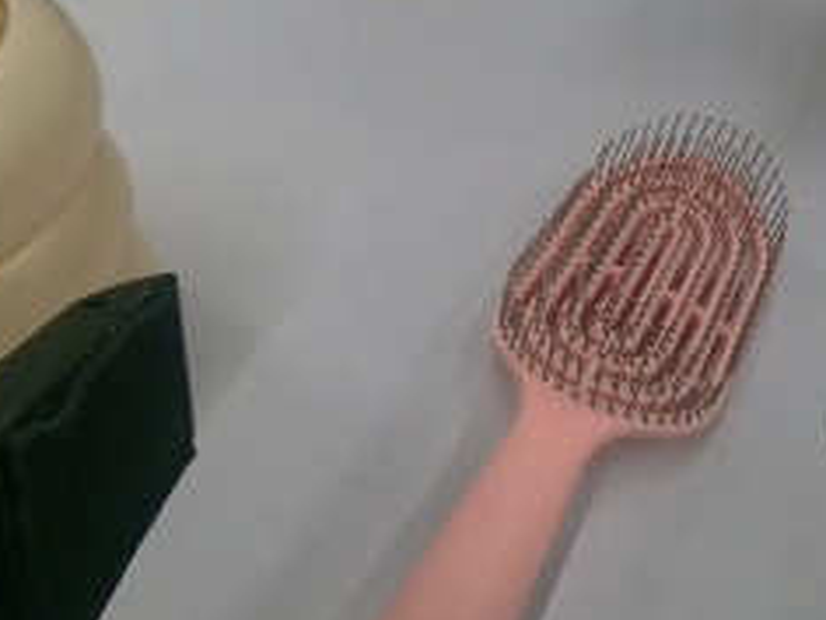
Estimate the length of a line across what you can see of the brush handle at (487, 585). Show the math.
Real span ≈ 2.4 cm
Opposite edges: (432, 548), (522, 608)
Span in pixels = sqrt((522 - 432)^2 + (608 - 548)^2) = 108 px
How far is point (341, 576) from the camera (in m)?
0.189
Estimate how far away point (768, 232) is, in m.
0.273
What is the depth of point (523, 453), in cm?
18.9
